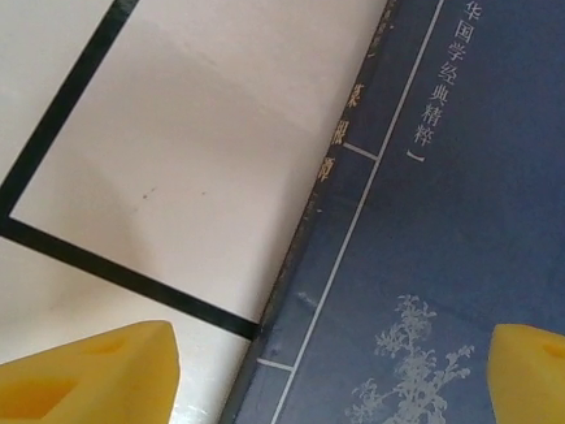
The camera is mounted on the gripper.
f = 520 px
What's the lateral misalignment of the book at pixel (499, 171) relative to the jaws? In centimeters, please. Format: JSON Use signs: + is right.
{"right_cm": 4.0}
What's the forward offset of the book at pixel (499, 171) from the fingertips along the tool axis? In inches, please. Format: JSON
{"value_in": 1.7}
